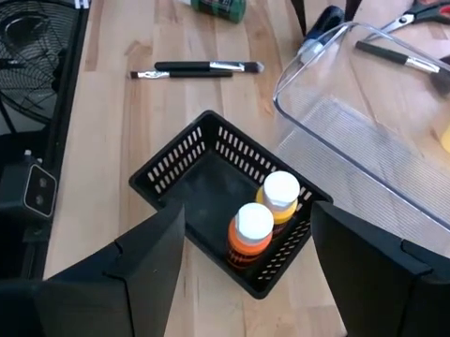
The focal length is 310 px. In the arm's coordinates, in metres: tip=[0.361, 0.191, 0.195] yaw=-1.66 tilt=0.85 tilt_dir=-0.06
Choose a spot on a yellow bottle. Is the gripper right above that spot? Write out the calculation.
Yellow bottle: pixel (278, 191)
Spot straight below the gripper: (247, 279)
Error right in the image ≈ 0.023 m
Error up in the image ≈ 0.055 m
Image right, in the arm's axes = (cos(yaw), sin(yaw)) = (cos(-1.66), sin(-1.66)) = (-0.089, -0.996)
Image up, in the arm's axes = (-sin(yaw), cos(yaw)) = (0.996, -0.089)
Move = error right * image right + error up * image up = 0.023 * (-0.089, -0.996) + 0.055 * (0.996, -0.089) = (0.053, -0.028) m
Goal = tip + move = (0.361, 0.191) + (0.053, -0.028) = (0.414, 0.163) m
Distance to move = sqrt(0.053^2 + (-0.028)^2) = 0.060 m
Lined up (within 0.02 m)? 0.060 >= 0.02, so no
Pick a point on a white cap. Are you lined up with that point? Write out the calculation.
White cap: pixel (253, 216)
Spot straight below the gripper: (247, 279)
Error right in the image ≈ 0.004 m
Error up in the image ≈ 0.035 m
Image right, in the arm's axes = (cos(yaw), sin(yaw)) = (cos(-1.66), sin(-1.66)) = (-0.089, -0.996)
Image up, in the arm's axes = (-sin(yaw), cos(yaw)) = (0.996, -0.089)
Move = error right * image right + error up * image up = 0.004 * (-0.089, -0.996) + 0.035 * (0.996, -0.089) = (0.035, -0.007) m
Goal = tip + move = (0.361, 0.191) + (0.035, -0.007) = (0.396, 0.184) m
Distance to move = sqrt(0.035^2 + (-0.007)^2) = 0.036 m
Lined up (within 0.02 m)? 0.036 >= 0.02, so no
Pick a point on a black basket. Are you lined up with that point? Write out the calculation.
Black basket: pixel (205, 172)
Spot straight below the gripper: (247, 279)
Error right in the image ≈ -0.042 m
Error up in the image ≈ 0.119 m
Image right, in the arm's axes = (cos(yaw), sin(yaw)) = (cos(-1.66), sin(-1.66)) = (-0.089, -0.996)
Image up, in the arm's axes = (-sin(yaw), cos(yaw)) = (0.996, -0.089)
Move = error right * image right + error up * image up = -0.042 * (-0.089, -0.996) + 0.119 * (0.996, -0.089) = (0.122, 0.031) m
Goal = tip + move = (0.361, 0.191) + (0.122, 0.031) = (0.483, 0.222) m
Distance to move = sqrt(0.122^2 + 0.031^2) = 0.126 m
Lined up (within 0.02 m)? 0.126 >= 0.02, so no
